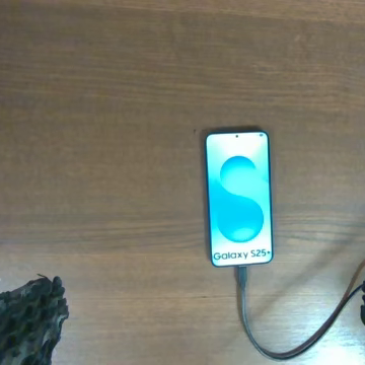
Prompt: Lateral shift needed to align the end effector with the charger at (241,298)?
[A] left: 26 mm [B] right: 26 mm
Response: [B] right: 26 mm

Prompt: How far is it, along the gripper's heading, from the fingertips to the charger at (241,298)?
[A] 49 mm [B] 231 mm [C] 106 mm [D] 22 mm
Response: [B] 231 mm

